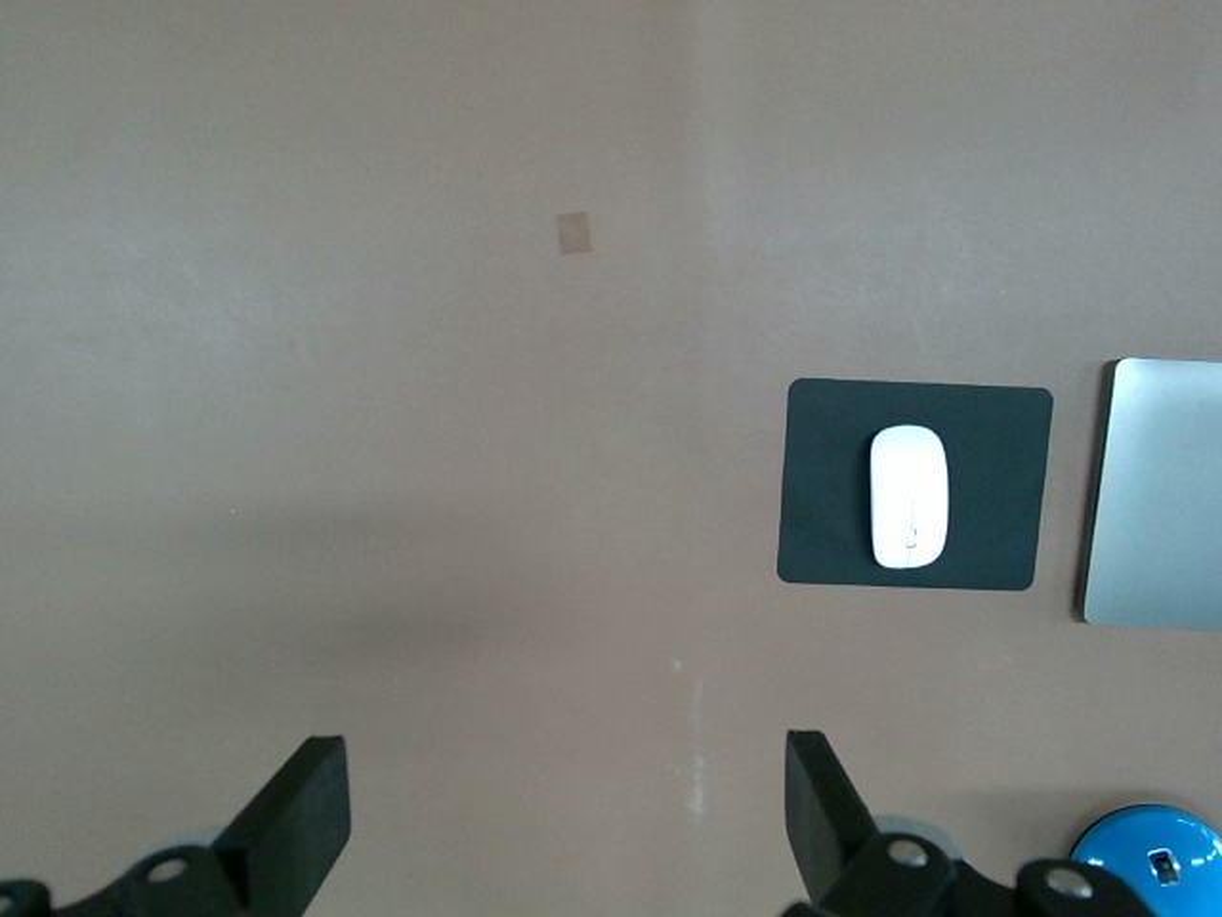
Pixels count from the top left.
real length of the white mouse? -> 110 mm
Ignore everything else; how wide is the white mouse? -> 58 mm
